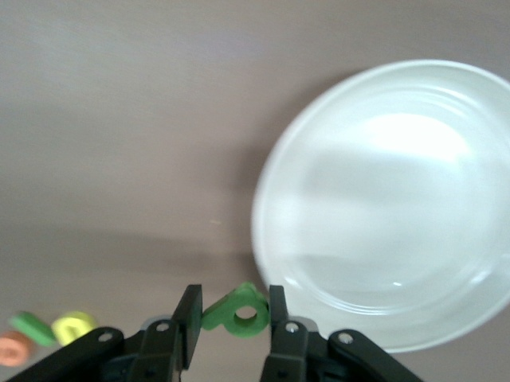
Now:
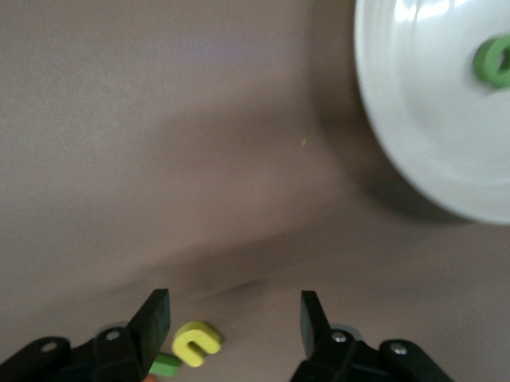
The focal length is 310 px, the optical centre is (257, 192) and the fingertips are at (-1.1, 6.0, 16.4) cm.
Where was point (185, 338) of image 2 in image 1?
[66, 322]
